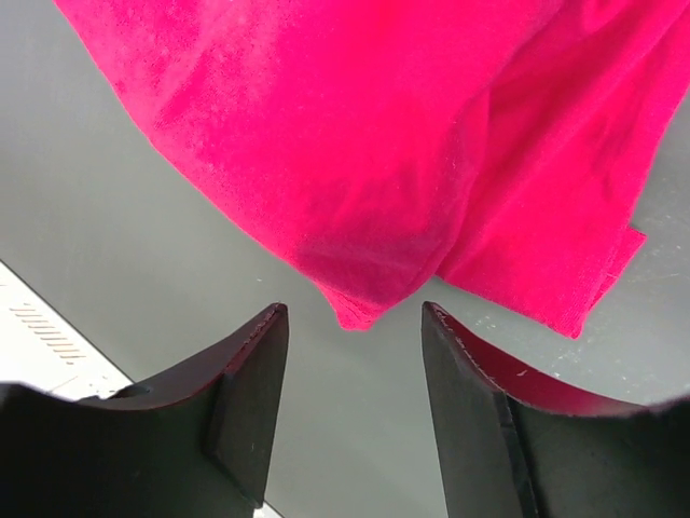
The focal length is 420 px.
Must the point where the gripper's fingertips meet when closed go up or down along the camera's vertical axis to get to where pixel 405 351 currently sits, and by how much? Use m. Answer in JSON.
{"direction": "down", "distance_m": 0.019}

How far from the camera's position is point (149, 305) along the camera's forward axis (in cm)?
24.4

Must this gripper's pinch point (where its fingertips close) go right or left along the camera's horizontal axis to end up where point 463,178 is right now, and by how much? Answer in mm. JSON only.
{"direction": "right", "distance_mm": 31}

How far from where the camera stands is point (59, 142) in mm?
234

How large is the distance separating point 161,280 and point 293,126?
13.8cm

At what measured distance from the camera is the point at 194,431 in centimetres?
6.6

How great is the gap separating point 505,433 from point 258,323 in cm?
7.7

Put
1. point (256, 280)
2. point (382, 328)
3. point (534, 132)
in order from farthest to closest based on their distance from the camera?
point (256, 280) > point (382, 328) > point (534, 132)

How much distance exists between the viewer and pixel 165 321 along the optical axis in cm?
24.2

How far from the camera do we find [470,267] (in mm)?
143

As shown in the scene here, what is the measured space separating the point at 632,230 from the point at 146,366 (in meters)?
0.266

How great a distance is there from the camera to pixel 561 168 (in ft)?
0.408

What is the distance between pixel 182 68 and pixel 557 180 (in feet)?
0.428

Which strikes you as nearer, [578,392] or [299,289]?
[578,392]

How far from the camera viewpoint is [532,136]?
12.2cm

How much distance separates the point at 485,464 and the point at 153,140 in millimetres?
153

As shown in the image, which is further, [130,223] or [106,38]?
[130,223]

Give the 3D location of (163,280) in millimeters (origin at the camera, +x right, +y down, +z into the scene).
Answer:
(-103, 11, 232)

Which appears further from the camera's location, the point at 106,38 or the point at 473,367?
the point at 106,38

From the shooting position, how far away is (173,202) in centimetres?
21.0

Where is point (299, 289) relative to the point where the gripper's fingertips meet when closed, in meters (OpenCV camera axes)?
(-0.024, -0.005, 0.043)

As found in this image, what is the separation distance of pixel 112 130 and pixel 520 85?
0.194 m

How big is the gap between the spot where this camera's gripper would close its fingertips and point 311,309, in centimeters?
4.8

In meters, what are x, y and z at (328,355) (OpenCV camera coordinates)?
(-0.010, 0.045, 0.197)

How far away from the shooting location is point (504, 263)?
0.138 metres

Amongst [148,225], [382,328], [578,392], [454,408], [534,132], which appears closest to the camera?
[578,392]

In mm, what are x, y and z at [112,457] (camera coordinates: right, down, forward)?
(-29, 24, 50)
